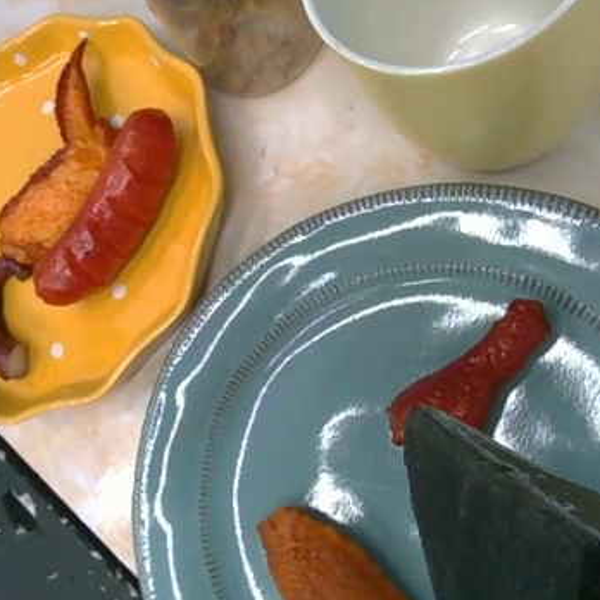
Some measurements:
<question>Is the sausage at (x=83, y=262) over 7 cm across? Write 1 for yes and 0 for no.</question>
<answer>0</answer>
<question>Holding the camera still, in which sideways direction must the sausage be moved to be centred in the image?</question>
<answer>right</answer>
